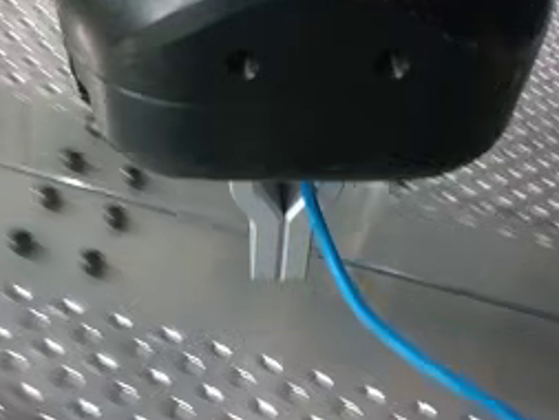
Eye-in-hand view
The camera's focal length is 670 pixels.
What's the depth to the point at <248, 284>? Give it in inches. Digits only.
11.4
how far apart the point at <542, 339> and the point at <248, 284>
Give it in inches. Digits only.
5.3
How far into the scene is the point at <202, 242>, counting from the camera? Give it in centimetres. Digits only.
30.1
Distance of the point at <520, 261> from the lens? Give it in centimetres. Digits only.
34.5
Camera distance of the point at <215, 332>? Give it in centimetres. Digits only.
26.5
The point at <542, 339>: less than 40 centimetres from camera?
Yes.
